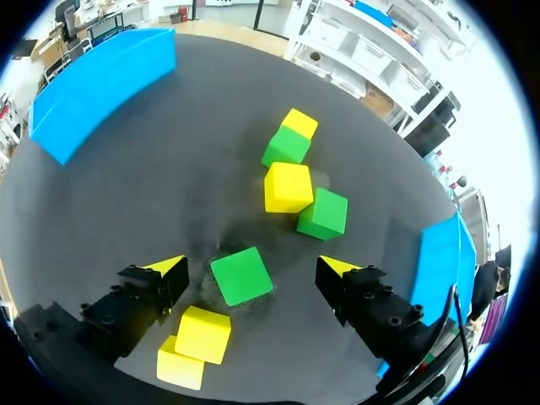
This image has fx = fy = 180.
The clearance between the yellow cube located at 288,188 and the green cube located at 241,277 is 4 centimetres.
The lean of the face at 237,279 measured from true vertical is 88 deg.
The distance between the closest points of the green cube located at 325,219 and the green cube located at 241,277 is 4 centimetres.
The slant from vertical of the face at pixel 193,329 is 88 deg.
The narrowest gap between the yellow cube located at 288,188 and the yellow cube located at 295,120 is 3 centimetres.
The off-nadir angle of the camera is 24 deg.
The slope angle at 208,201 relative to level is 0 deg.
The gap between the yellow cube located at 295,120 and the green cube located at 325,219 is 5 centimetres.
